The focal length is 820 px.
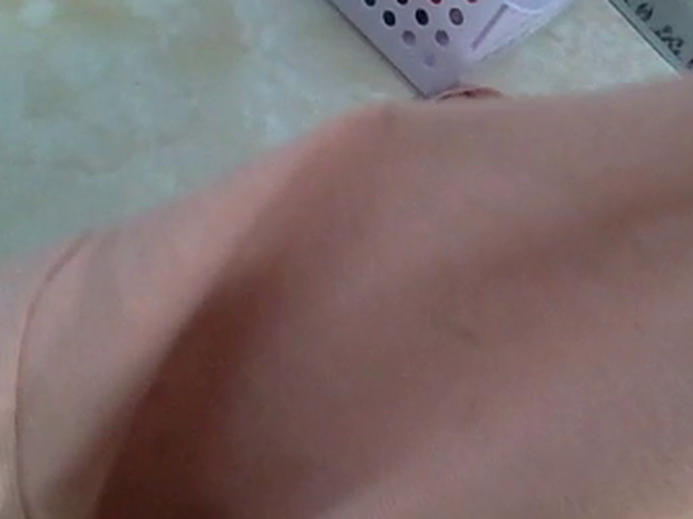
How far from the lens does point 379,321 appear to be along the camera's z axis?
4.34 inches

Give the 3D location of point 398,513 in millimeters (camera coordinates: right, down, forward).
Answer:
(6, 29, 89)

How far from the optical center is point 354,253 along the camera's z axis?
11.3 cm

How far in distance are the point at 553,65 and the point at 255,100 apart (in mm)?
209

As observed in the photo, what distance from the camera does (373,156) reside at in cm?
11.2

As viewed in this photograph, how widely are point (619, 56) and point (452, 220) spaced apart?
49.4 centimetres

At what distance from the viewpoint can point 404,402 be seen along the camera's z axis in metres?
0.105

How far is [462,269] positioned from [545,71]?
1.427 ft

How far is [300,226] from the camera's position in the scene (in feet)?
0.390

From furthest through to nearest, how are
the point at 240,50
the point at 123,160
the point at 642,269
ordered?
the point at 240,50, the point at 123,160, the point at 642,269

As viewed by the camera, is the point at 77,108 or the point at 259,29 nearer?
the point at 77,108

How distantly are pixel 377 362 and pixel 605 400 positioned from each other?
38 millimetres

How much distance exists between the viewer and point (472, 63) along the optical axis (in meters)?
0.429

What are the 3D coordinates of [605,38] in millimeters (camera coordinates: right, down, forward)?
(173, -147, 552)

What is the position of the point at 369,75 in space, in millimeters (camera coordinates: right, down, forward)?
(13, -96, 442)

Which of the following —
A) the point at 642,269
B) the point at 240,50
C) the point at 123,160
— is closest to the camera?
the point at 642,269

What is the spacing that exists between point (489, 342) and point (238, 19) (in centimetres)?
35.9

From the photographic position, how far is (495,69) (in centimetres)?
48.8

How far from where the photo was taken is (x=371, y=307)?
111mm

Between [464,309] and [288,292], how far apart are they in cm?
3.1

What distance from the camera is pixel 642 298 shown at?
83 mm

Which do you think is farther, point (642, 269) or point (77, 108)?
point (77, 108)
